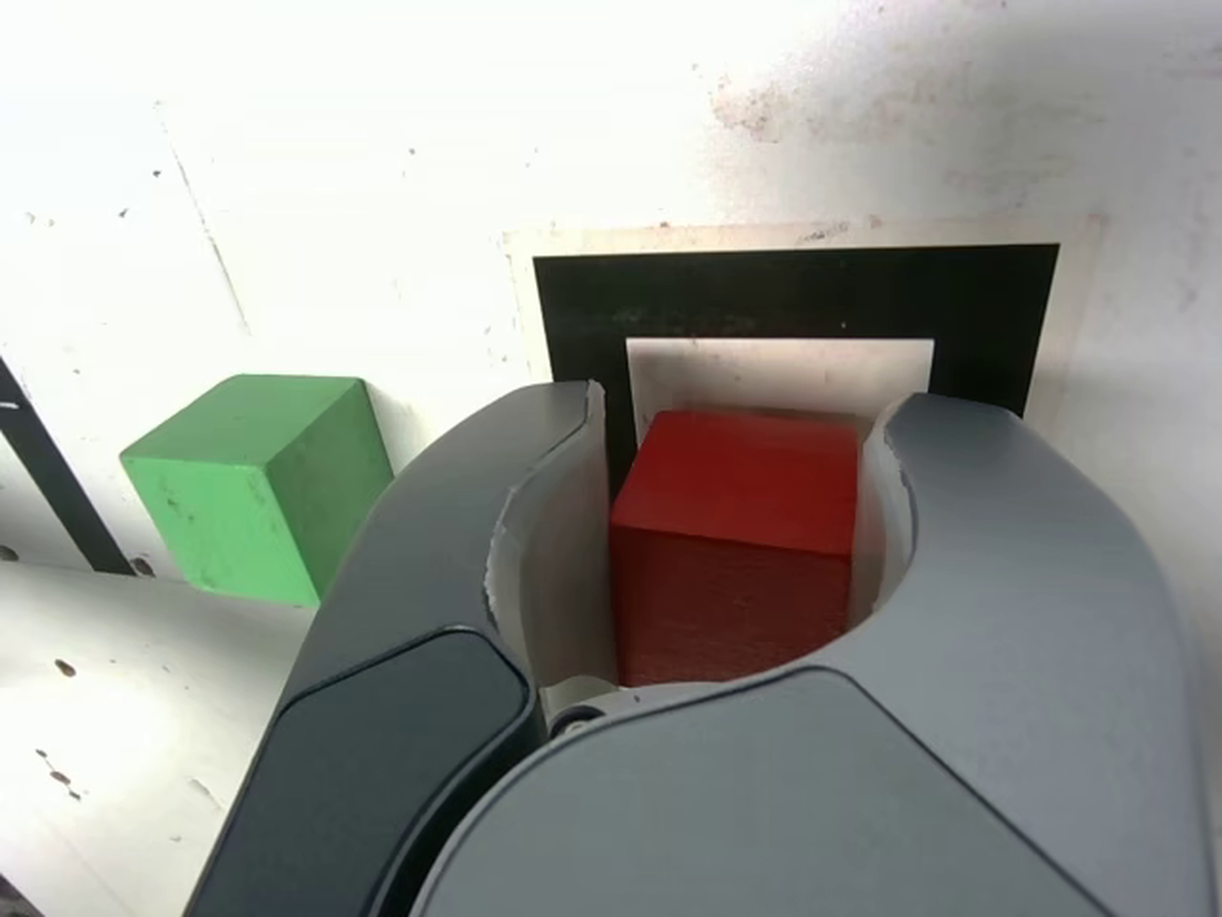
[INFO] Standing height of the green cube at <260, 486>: 40 millimetres
